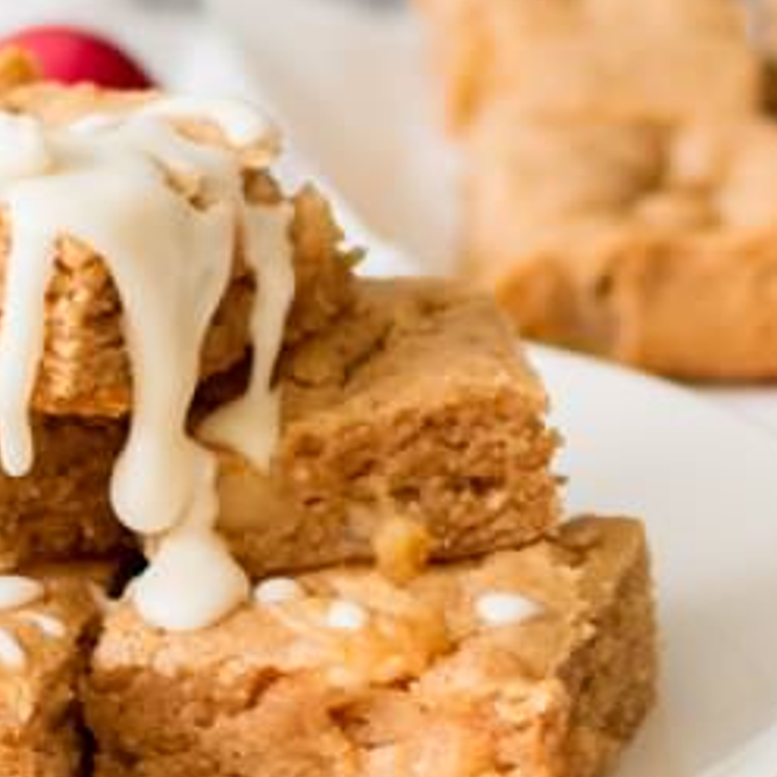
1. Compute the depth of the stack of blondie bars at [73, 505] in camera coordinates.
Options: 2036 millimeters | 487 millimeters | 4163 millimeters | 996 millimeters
487 millimeters
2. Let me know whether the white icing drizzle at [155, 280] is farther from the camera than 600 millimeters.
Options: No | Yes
No
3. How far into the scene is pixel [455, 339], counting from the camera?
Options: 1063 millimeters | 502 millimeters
502 millimeters
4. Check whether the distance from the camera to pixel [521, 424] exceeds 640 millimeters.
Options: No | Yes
No
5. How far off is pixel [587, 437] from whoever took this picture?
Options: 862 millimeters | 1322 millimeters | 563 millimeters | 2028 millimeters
563 millimeters
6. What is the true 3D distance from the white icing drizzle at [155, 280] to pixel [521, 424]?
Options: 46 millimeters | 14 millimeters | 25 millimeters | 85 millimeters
46 millimeters
